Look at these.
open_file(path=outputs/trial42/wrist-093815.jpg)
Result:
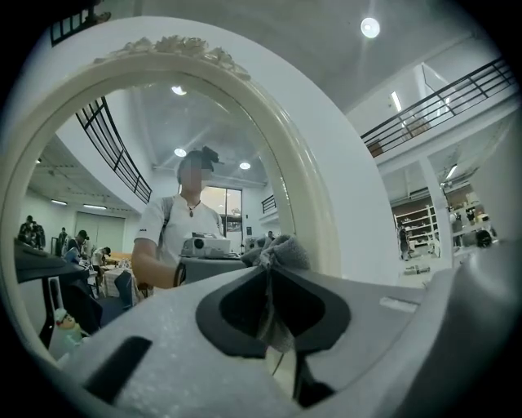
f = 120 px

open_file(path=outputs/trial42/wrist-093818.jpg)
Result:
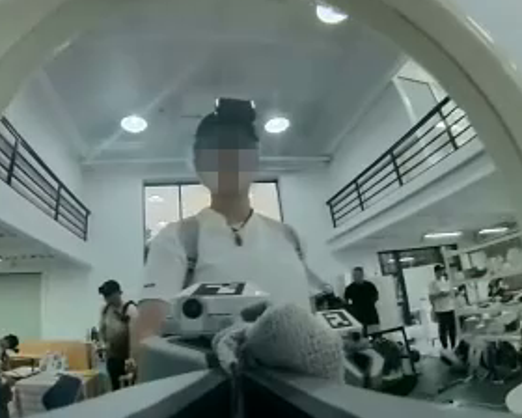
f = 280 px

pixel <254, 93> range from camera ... 4.884 metres.
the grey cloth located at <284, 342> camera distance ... 0.105 metres.
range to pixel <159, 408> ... 0.067 metres.
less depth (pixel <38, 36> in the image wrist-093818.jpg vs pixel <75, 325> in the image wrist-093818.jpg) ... Pixel <38, 36> in the image wrist-093818.jpg.
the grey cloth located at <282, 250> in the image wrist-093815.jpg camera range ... 0.111 metres.
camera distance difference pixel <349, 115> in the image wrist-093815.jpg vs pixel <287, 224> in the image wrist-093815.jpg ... 2.816 metres.
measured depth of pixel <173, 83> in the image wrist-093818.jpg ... 4.354 metres.
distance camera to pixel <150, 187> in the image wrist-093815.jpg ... 4.290 metres.
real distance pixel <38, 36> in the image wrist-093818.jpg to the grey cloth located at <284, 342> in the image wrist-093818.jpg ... 0.240 metres.
